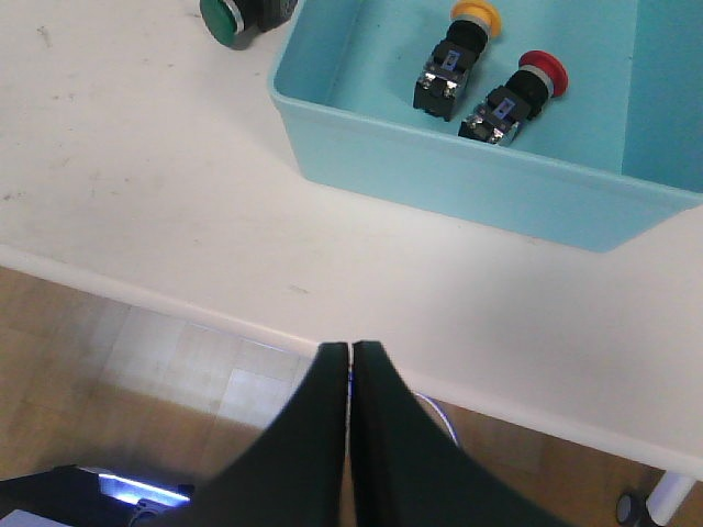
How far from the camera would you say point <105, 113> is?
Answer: Around 39.9 cm.
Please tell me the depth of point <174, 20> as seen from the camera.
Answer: Around 43.2 cm.
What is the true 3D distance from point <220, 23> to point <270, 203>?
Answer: Around 14.2 cm.
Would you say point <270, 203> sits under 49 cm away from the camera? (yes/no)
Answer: Yes.
